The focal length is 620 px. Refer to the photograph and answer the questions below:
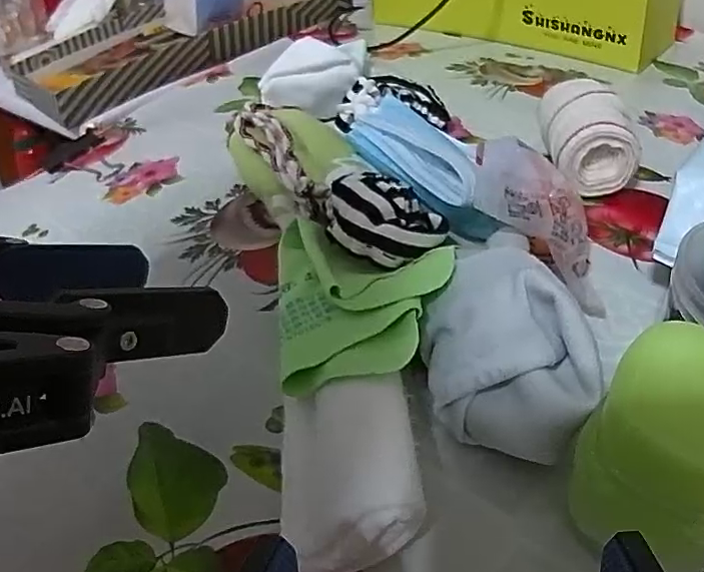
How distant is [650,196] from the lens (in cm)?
30.5

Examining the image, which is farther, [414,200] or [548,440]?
[414,200]

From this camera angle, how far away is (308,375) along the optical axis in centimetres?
19.3

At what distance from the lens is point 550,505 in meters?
0.176

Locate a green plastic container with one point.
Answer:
[678, 432]

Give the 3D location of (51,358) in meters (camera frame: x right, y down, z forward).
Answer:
(-0.057, 0.011, 0.106)

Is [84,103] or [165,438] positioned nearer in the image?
[165,438]

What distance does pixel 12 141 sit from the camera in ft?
3.196

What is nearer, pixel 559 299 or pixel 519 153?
pixel 559 299

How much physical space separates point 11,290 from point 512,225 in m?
0.174

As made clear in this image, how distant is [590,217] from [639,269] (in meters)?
0.045

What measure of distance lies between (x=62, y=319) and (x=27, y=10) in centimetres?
75.3

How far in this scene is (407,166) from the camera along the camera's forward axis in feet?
0.874

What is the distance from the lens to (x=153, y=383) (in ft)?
0.781

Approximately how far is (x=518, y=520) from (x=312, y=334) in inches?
3.53

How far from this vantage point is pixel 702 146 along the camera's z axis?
0.768 ft

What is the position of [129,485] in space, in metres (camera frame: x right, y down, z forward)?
(-0.081, 0.067, 0.202)

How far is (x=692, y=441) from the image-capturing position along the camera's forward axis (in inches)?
4.77
